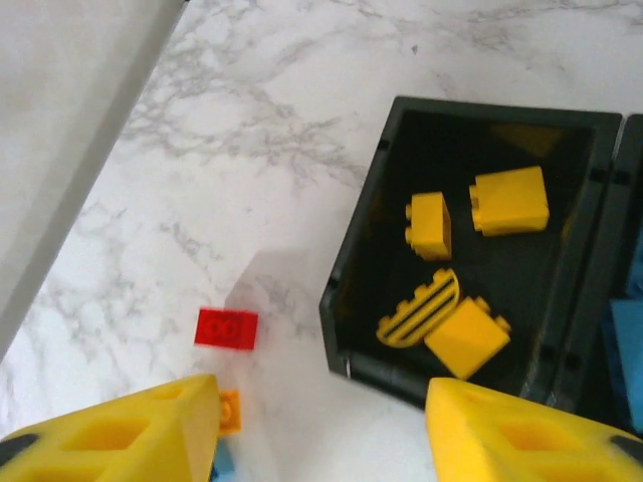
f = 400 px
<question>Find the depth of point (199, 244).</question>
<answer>38.7 cm.</answer>
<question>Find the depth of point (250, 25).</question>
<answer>44.6 cm.</answer>
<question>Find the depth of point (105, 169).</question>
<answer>48.4 cm.</answer>
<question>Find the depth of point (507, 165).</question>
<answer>25.7 cm.</answer>
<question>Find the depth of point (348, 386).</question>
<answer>29.0 cm.</answer>
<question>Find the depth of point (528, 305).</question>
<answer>25.2 cm.</answer>
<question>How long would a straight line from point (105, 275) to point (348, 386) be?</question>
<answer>30.0 cm.</answer>
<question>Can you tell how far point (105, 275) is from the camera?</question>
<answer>43.1 cm.</answer>
